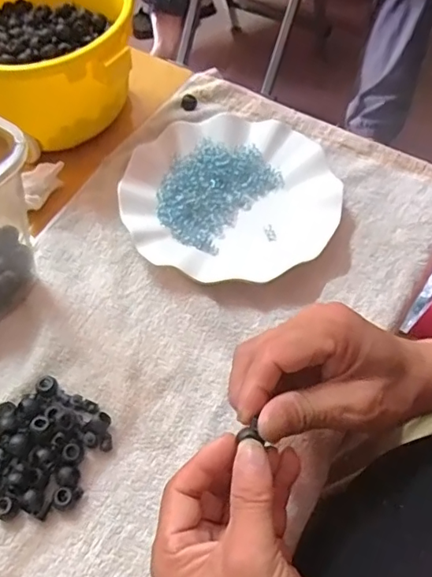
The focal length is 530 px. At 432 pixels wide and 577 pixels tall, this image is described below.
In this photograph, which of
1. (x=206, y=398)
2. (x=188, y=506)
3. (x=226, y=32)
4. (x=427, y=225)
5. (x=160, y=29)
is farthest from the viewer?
(x=226, y=32)

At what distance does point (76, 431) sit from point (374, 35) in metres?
1.131

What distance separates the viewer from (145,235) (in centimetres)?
43.4

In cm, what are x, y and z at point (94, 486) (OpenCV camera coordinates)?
(-8.1, 13.2, 33.9)

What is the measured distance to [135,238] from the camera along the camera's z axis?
0.426 metres

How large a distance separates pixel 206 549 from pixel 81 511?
107 millimetres

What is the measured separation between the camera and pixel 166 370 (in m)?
0.389

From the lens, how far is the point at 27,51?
0.493m

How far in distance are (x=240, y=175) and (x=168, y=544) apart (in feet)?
1.059

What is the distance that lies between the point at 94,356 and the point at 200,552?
17.7cm

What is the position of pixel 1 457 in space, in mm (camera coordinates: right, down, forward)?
(-145, 114, 340)

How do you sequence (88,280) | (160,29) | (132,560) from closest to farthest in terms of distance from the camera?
(132,560) < (88,280) < (160,29)

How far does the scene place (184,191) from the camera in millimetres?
466

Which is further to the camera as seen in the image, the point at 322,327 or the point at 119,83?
the point at 119,83

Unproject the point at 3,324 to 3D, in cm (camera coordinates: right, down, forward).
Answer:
(-16.8, 2.8, 40.6)

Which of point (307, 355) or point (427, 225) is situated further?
point (427, 225)

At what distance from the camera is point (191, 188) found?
47.0 cm

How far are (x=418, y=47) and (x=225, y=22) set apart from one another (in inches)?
20.40

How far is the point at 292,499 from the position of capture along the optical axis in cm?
33.8

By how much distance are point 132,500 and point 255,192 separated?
0.283m

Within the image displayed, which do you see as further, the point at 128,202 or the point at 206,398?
the point at 128,202

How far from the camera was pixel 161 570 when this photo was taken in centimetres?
26.2

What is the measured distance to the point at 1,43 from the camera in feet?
1.676
